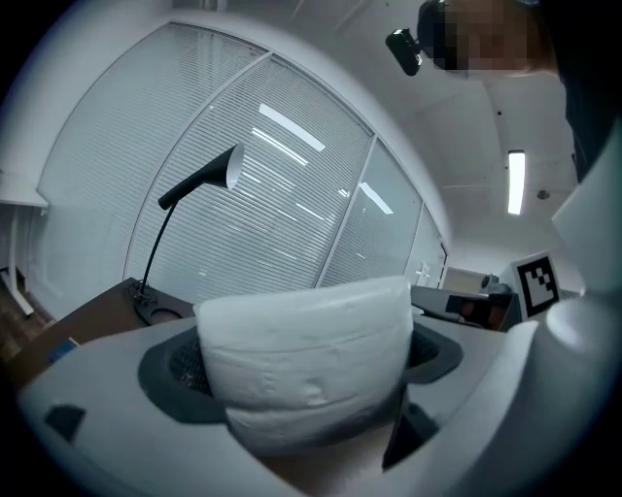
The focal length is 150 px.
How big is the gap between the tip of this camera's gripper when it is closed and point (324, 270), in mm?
826

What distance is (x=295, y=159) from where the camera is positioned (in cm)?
76.4

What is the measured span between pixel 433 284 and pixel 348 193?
2460 mm

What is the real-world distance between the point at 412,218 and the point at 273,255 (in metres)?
1.535

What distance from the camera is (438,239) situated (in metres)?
1.968

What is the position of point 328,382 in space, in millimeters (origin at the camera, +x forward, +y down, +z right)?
(62, 73, 9)

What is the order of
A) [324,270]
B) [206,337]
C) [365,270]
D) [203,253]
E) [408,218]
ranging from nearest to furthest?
[206,337] < [203,253] < [324,270] < [365,270] < [408,218]

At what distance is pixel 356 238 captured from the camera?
40.91 inches

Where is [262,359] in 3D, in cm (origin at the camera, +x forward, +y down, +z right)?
(6.1, 5.6, -2.4)

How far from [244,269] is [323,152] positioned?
84.2 cm

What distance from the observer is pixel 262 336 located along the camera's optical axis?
0.063 m

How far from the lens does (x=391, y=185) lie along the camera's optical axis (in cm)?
119.3

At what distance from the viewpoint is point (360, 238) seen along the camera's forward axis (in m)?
1.059

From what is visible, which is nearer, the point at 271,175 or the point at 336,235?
the point at 271,175

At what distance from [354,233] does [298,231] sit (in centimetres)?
42.8

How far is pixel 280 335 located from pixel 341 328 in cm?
3.0

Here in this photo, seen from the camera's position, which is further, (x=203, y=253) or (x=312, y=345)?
(x=203, y=253)

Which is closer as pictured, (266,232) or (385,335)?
(385,335)

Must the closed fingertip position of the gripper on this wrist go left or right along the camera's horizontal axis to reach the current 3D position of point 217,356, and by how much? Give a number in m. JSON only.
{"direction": "left", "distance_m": 0.057}

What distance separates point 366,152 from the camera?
1017mm

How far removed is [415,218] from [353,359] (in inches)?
74.08

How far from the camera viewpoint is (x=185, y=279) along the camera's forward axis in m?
0.569

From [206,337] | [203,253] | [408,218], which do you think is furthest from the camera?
[408,218]

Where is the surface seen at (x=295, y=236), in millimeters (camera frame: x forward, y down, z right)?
(827, -61, -84)

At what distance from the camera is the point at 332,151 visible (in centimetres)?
87.3

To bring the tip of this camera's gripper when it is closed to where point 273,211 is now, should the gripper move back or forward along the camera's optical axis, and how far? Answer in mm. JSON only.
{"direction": "forward", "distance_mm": 637}

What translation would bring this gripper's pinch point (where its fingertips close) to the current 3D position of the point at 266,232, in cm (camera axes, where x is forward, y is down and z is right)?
(63.4, -13.0, -23.7)
